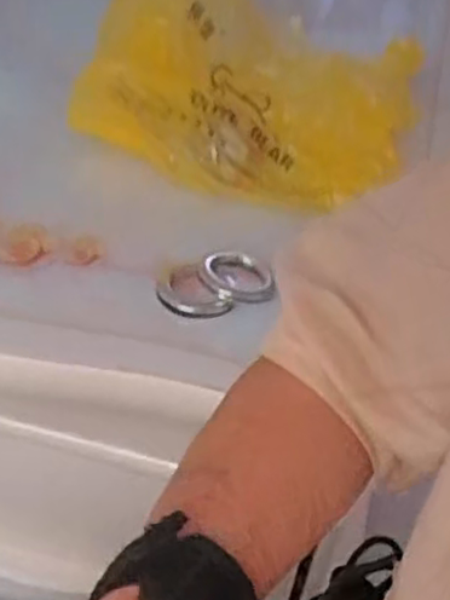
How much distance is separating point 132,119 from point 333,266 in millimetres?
422

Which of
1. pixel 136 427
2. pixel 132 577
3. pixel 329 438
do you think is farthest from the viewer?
pixel 136 427

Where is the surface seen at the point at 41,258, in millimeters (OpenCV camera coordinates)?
(-150, -34, 691)

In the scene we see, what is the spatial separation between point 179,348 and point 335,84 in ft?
1.238

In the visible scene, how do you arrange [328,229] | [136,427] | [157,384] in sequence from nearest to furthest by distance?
[328,229]
[157,384]
[136,427]

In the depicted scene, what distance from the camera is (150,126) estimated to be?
2.450 feet

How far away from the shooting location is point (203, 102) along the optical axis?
774 millimetres

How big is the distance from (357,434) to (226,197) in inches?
16.98

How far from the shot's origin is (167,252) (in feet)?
2.260

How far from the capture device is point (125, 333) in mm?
629

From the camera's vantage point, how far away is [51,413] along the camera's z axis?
66.8cm

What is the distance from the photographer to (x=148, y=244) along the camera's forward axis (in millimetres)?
698

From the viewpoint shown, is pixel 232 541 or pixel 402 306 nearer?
pixel 232 541

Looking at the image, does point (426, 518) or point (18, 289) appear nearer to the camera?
point (426, 518)

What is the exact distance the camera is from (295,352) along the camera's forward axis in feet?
1.167

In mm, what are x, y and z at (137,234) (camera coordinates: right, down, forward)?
(-73, -55, 710)

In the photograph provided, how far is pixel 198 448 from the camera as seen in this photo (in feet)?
1.086

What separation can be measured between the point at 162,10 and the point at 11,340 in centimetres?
35.8

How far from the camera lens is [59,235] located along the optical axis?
70.7cm

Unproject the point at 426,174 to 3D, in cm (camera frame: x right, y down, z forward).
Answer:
(8.4, -5.2, 36.1)

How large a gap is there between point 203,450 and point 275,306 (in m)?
0.322

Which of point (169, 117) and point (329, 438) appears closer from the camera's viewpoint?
point (329, 438)

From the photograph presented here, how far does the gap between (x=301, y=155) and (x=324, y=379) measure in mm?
463
